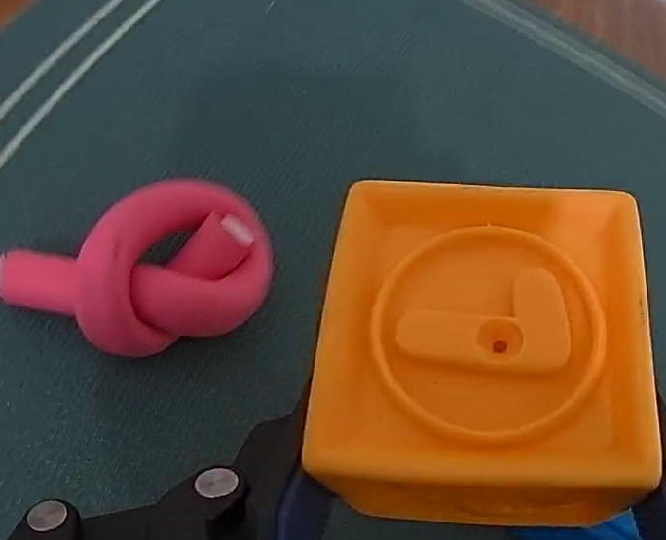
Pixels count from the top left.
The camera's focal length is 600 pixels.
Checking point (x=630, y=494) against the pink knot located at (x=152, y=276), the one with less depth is point (x=630, y=494).
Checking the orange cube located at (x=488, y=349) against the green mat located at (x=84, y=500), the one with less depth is the orange cube.
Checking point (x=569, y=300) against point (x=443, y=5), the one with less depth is point (x=569, y=300).
